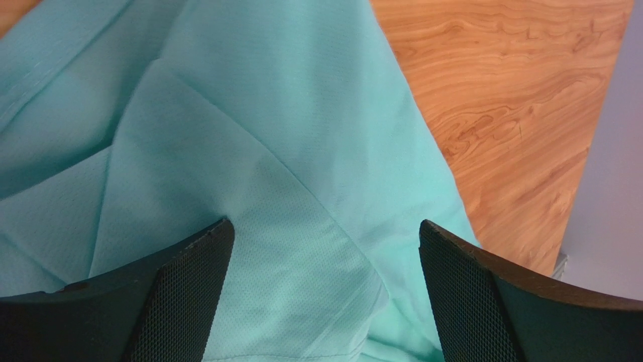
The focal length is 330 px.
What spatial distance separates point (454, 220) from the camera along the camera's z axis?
283mm

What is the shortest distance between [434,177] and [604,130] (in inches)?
18.28

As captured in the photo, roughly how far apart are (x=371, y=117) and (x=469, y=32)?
0.106 metres

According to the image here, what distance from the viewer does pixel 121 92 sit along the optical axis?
0.113 meters

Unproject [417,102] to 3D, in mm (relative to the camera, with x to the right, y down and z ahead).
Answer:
(59, -53, 211)

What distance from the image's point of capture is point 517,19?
10.11 inches

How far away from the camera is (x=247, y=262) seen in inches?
6.45

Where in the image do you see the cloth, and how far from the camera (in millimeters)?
(302, 113), 158 millimeters

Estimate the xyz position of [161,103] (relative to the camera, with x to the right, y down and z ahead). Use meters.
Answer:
(-0.061, -0.030, 0.121)

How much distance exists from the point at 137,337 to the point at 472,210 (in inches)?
11.92

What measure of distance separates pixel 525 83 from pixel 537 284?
288 millimetres

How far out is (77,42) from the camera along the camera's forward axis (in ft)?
0.329

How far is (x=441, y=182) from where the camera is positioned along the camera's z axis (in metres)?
0.246

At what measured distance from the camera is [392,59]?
181 mm

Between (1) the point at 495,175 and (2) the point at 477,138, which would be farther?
(1) the point at 495,175

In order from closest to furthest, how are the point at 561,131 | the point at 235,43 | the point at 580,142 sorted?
the point at 235,43, the point at 561,131, the point at 580,142

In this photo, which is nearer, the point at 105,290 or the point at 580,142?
the point at 105,290

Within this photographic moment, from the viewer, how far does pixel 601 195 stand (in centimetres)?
55.6
